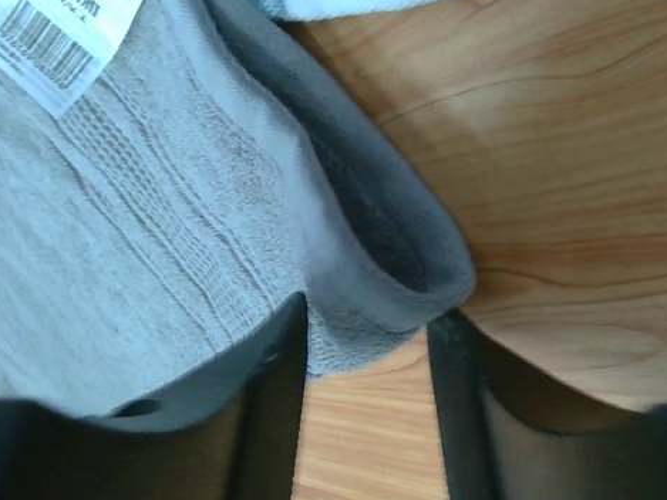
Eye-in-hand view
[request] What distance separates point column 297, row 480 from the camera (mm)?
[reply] 283 mm
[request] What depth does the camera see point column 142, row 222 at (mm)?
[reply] 215 mm
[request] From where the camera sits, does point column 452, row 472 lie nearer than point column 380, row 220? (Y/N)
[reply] Y
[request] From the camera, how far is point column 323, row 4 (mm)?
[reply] 112 mm
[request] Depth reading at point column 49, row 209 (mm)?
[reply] 270 mm
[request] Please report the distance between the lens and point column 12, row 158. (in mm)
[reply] 253 mm
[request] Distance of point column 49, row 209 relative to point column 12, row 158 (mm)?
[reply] 29 mm
